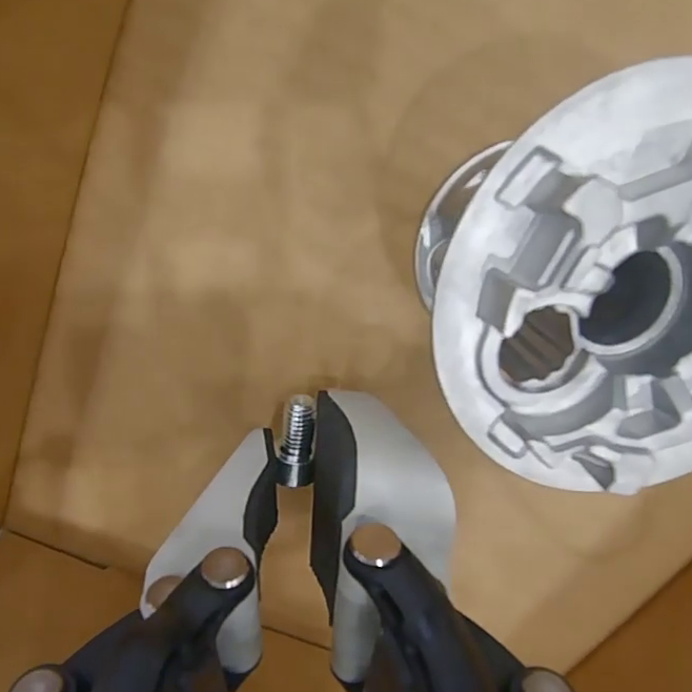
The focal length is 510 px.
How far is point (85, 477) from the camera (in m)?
0.146
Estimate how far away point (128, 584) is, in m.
0.158
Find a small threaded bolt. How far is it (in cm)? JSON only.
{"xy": [293, 453], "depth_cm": 12.4}
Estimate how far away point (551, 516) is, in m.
0.151
